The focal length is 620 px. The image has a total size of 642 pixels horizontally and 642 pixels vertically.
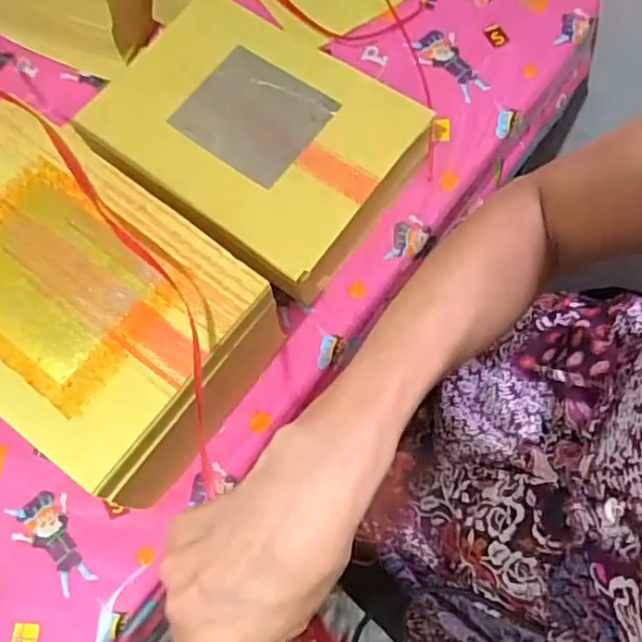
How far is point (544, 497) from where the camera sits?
0.434 m

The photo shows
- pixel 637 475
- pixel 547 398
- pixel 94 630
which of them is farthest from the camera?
pixel 547 398

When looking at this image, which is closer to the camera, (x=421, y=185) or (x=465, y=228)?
(x=465, y=228)

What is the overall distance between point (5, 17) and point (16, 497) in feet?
1.348

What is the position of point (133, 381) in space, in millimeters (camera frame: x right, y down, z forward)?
(-111, 38, 362)

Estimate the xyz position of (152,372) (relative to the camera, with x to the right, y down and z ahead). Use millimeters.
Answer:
(-100, 32, 364)

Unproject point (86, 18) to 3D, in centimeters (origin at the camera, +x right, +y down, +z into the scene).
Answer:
(-19.4, -24.7, 53.8)

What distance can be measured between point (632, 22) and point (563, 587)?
0.557 m

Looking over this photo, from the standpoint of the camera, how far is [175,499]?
43.7 cm

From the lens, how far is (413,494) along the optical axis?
583 millimetres

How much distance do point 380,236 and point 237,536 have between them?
0.307 m

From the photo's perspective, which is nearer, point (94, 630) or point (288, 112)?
point (94, 630)

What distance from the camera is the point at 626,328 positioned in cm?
48.1

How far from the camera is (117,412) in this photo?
357 mm

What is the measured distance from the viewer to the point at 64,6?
0.530m

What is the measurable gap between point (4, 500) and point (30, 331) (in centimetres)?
15.1

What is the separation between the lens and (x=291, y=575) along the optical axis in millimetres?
245

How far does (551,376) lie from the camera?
1.620ft

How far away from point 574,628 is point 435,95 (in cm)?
42.2

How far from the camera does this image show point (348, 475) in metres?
0.255

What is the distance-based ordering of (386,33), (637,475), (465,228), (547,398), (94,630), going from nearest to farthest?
(637,475) < (465,228) < (94,630) < (547,398) < (386,33)

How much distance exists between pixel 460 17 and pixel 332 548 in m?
0.490

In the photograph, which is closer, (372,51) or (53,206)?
(53,206)
